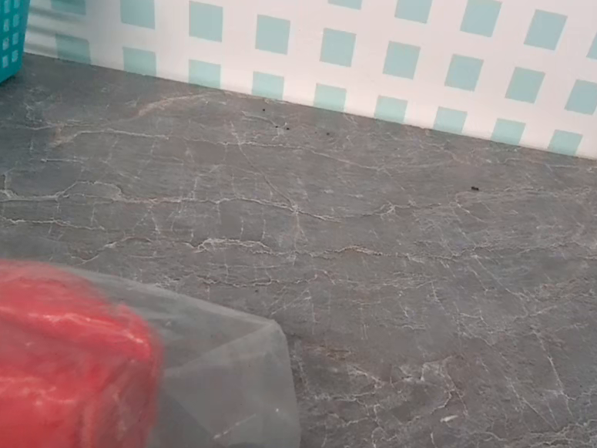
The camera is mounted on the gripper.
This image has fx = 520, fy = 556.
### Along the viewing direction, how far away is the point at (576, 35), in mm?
Estimated at 432 millimetres.

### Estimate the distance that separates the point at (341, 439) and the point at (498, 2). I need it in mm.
About 369 millimetres.

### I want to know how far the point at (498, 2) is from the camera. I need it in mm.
That's 427 millimetres.

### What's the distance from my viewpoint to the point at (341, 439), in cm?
About 22.8 centimetres.

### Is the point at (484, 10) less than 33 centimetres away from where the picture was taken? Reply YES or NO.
NO.

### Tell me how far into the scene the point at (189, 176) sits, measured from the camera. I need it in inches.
Somewhere near 14.0 inches.

